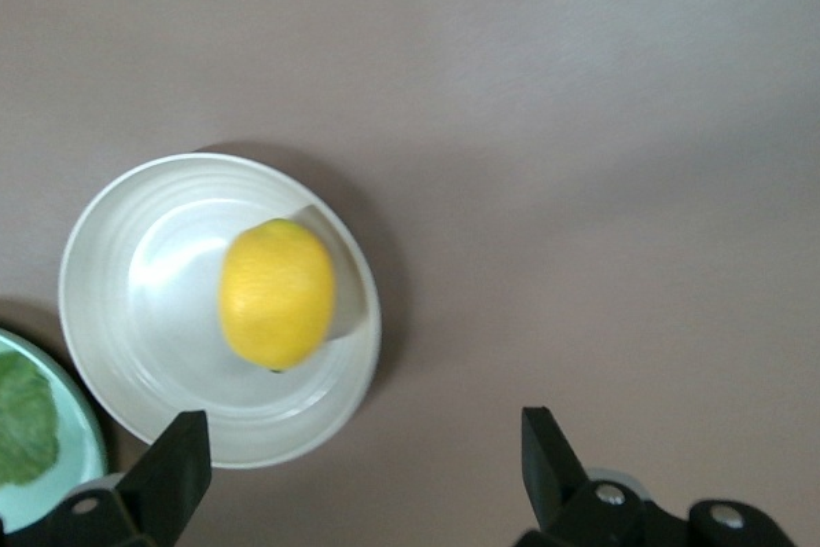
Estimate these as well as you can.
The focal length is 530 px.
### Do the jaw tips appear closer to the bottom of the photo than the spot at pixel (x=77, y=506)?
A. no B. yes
A

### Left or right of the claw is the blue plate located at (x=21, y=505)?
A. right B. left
B

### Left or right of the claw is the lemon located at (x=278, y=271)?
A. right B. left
B

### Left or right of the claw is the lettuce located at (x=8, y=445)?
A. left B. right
A

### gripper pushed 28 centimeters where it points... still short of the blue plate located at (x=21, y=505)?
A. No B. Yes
A

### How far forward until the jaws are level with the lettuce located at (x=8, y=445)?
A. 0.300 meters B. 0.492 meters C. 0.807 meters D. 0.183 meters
D

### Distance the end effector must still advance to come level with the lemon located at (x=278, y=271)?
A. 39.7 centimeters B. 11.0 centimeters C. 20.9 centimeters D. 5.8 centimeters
B

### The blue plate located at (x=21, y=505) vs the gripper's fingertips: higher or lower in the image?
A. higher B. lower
B

